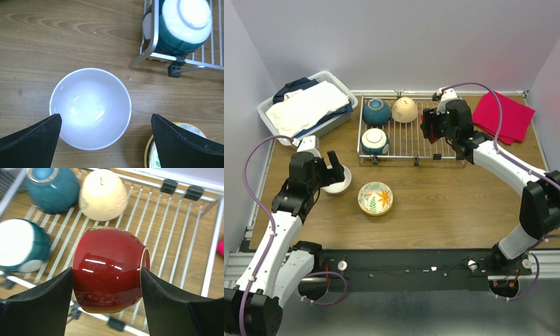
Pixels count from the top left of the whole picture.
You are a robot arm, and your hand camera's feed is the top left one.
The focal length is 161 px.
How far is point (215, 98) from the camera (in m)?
0.364
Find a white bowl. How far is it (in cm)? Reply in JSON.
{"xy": [90, 108], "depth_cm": 27.2}
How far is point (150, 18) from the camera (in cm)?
25.1
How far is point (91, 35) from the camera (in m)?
0.306
